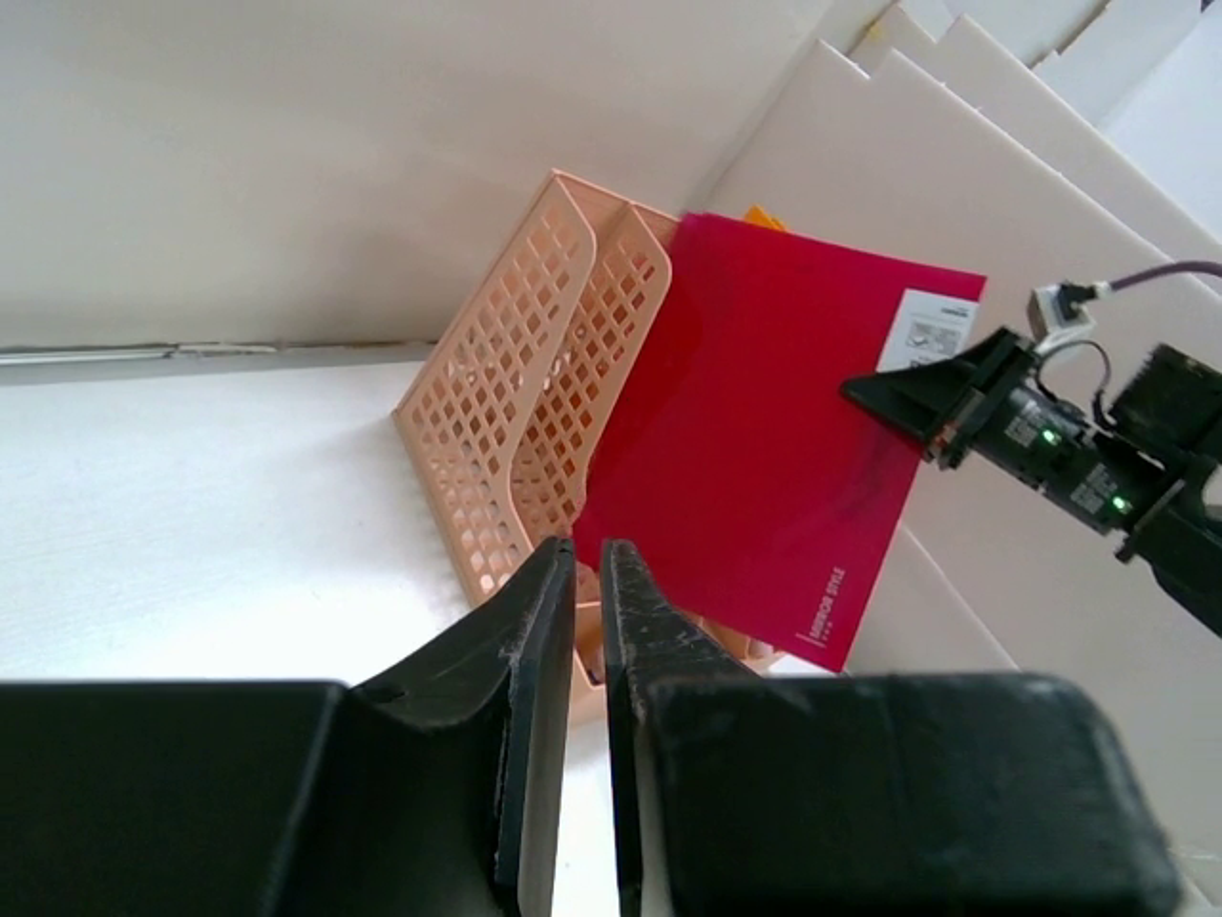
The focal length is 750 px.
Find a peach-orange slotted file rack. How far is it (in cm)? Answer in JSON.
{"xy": [503, 415], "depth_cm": 57.5}
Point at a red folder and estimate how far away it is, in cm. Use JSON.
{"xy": [757, 491], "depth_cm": 57.0}
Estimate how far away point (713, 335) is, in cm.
60.4
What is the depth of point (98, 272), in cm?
51.4
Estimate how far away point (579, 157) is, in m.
0.737
